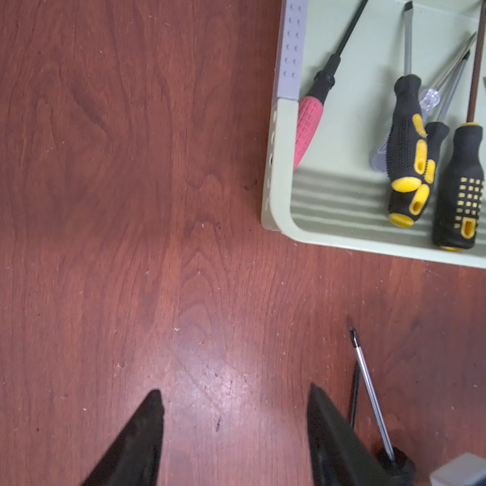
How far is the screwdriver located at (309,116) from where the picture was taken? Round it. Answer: The camera is 21 cm from the screwdriver located at (309,116).
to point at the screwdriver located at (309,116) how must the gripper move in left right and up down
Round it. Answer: Roughly 5 cm to the right and 6 cm up.
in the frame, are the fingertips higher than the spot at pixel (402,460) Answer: Yes.
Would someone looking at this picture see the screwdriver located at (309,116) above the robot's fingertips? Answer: Yes.
